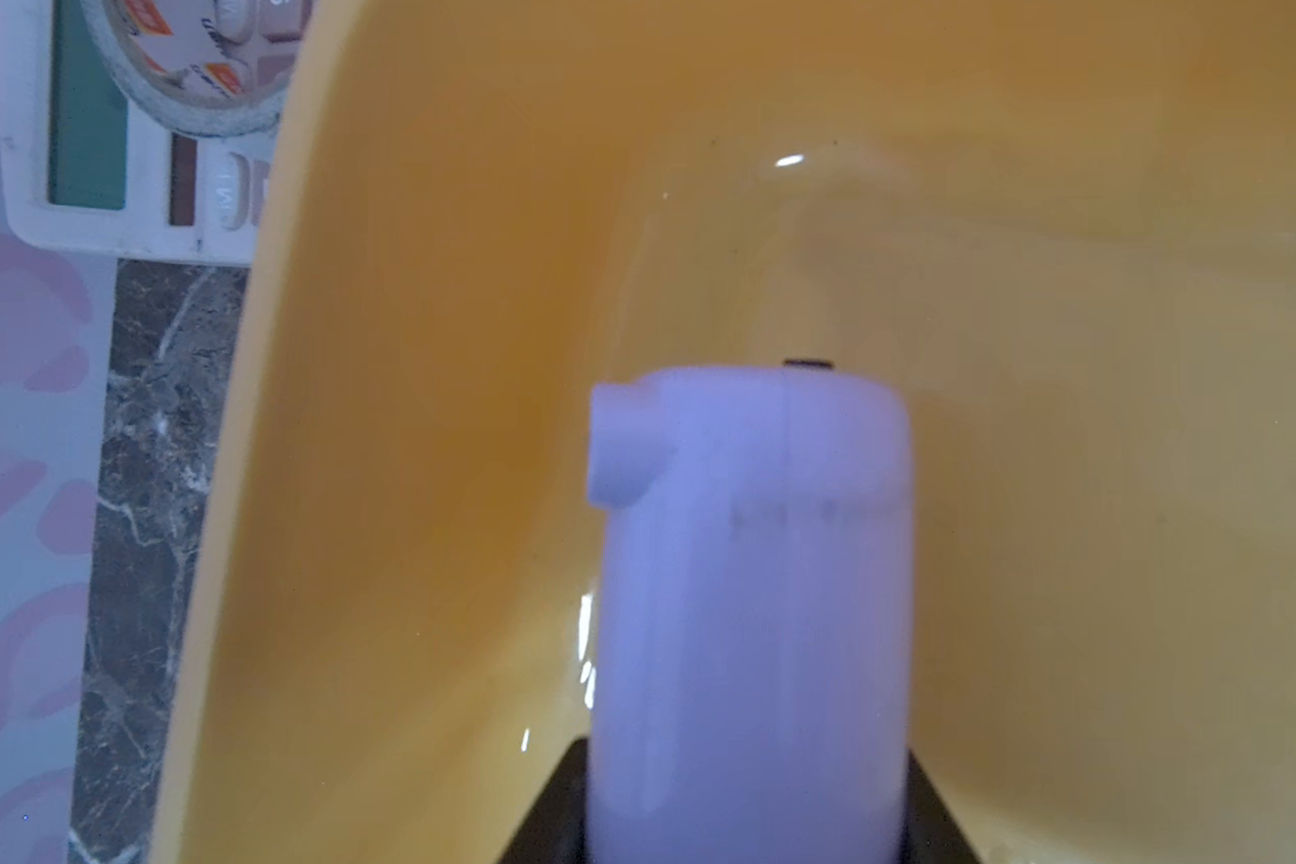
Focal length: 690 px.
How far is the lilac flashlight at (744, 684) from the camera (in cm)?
7.2
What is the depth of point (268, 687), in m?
0.100
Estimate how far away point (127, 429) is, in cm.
23.6
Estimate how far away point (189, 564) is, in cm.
22.1
